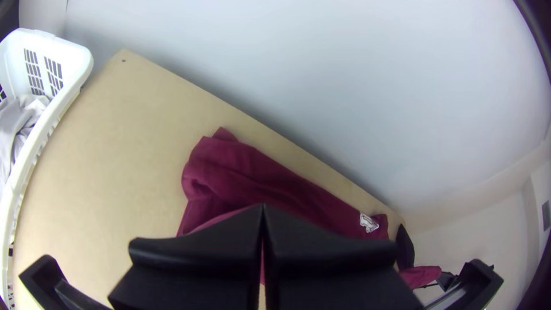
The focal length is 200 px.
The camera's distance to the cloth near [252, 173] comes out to 12.0 inches.
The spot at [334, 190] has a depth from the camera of 17.8 inches.
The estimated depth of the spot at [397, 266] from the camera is 22.5 inches.
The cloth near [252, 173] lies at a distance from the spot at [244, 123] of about 3.9 inches.
